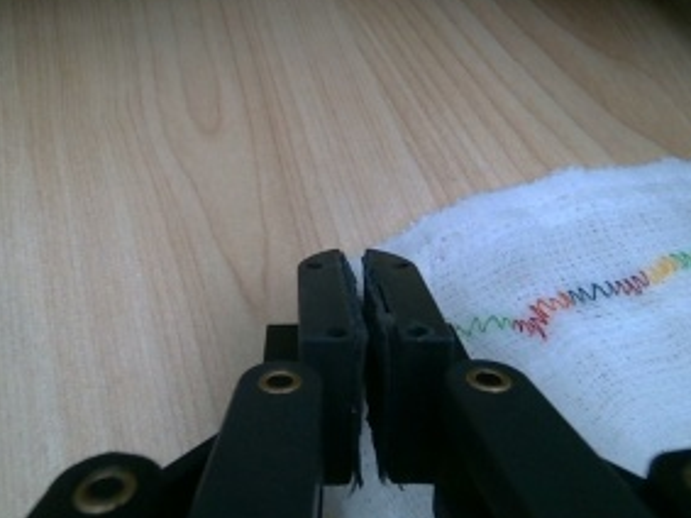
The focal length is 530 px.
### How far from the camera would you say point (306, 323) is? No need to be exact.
77mm.

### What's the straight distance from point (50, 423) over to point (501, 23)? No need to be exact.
165mm.

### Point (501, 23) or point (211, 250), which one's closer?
Point (211, 250).

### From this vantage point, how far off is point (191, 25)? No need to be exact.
147mm.

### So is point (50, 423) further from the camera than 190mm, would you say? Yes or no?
No.

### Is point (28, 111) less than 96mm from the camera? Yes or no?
No.

